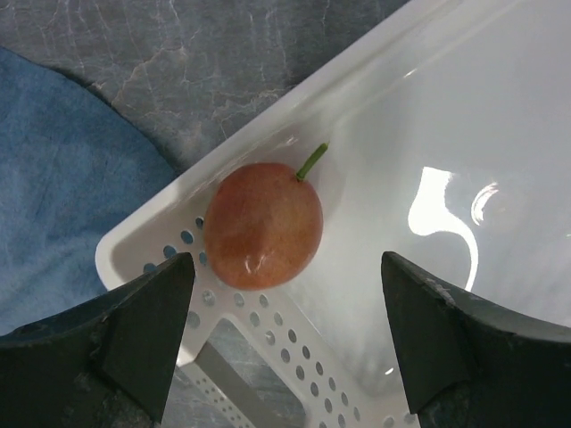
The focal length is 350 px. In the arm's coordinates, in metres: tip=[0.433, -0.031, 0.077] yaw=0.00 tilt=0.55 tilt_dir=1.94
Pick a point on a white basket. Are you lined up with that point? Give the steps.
White basket: pixel (428, 108)
Going straight down, the gripper lands at: (287, 254)
Offset right in the image: about 0.058 m
Offset up in the image: about 0.059 m
Image right, in the arm's axes = (cos(yaw), sin(yaw)) = (cos(0.00), sin(0.00)) = (1.000, 0.000)
Image up, in the arm's axes = (-sin(yaw), cos(yaw)) = (0.000, 1.000)
Move = offset right * image right + offset up * image up = 0.058 * (1.000, 0.000) + 0.059 * (0.000, 1.000) = (0.058, 0.059) m
New position = tip + move = (0.433, -0.031) + (0.058, 0.059) = (0.491, 0.028) m
Distance to move = sqrt(0.058^2 + 0.059^2) = 0.083 m
Lined up (within 0.02 m)? 0.083 >= 0.02, so no
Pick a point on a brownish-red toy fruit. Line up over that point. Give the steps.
Brownish-red toy fruit: pixel (264, 226)
Going straight down, the gripper lands at: (287, 254)
Offset right in the image: about -0.009 m
Offset up in the image: about 0.014 m
Image right, in the arm's axes = (cos(yaw), sin(yaw)) = (cos(0.00), sin(0.00)) = (1.000, 0.000)
Image up, in the arm's axes = (-sin(yaw), cos(yaw)) = (0.000, 1.000)
Move = offset right * image right + offset up * image up = -0.009 * (1.000, 0.000) + 0.014 * (0.000, 1.000) = (-0.009, 0.014) m
New position = tip + move = (0.433, -0.031) + (-0.009, 0.014) = (0.424, -0.017) m
Distance to move = sqrt((-0.009)^2 + 0.014^2) = 0.017 m
Lined up before moving (within 0.02 m)? 0.017 < 0.02, so yes
